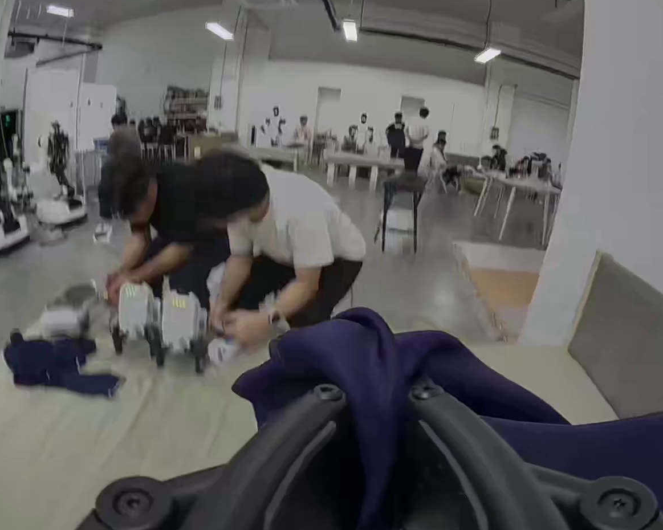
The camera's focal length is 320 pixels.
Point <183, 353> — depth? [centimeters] Approximately 91.1 cm.
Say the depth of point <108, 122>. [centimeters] Approximately 417.4 cm.
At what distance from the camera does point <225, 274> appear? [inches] Approximately 46.7 in.
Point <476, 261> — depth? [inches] Approximately 119.7 in.
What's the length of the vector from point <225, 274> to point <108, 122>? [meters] Approximately 4.981 m.
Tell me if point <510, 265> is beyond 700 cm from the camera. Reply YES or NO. NO.
